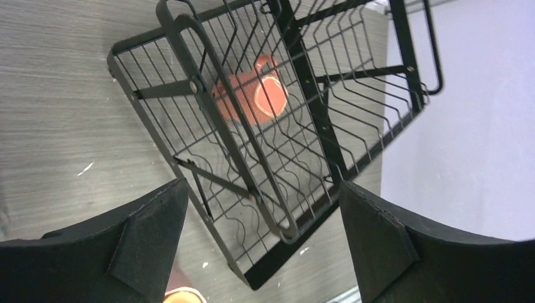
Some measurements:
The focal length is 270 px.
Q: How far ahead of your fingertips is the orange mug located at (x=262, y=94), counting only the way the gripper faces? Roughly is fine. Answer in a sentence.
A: Counting only the direction the gripper points, the orange mug located at (x=262, y=94) is ahead of the jaw tips by 0.19 m.
